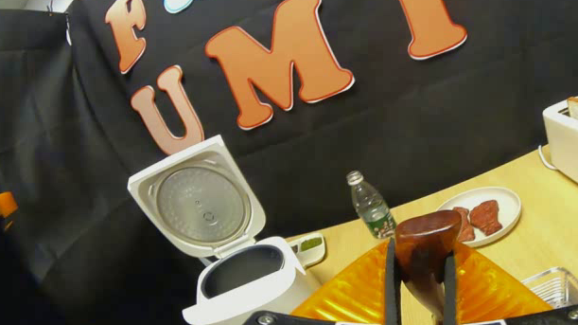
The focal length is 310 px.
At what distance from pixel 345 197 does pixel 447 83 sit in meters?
0.47

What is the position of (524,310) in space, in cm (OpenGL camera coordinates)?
(6.6, -6.1, -6.7)

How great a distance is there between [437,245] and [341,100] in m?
0.70

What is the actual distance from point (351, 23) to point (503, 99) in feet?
1.52

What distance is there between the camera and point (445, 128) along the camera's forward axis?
0.71 metres

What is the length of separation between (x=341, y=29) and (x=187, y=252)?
70.7cm

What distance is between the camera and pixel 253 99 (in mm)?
843

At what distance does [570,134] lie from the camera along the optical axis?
36.6 cm

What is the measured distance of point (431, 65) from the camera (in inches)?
25.74

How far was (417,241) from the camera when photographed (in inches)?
4.39

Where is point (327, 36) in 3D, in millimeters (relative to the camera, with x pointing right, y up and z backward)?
(82, 355, -707)

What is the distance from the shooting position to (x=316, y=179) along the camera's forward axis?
89.7 centimetres

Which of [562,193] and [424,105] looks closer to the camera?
[562,193]

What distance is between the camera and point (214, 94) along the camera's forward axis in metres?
0.88

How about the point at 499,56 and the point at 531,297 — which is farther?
the point at 499,56

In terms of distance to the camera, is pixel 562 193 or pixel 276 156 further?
pixel 276 156

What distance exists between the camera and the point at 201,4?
0.78 meters
